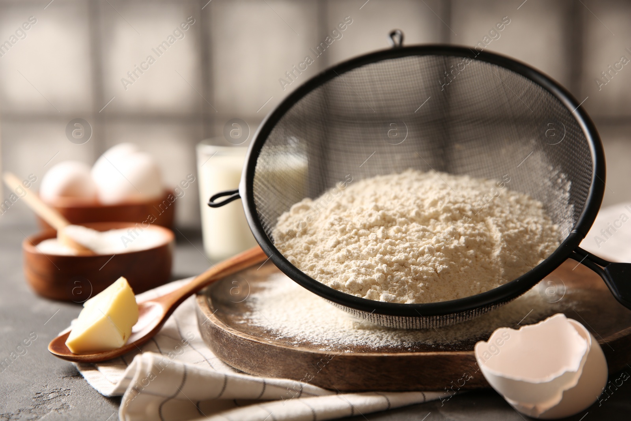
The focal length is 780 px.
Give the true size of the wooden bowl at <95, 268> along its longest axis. roughly 4 inches
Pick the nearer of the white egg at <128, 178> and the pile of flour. the pile of flour
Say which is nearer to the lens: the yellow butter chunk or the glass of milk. the yellow butter chunk
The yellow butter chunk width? roughly 1 inch
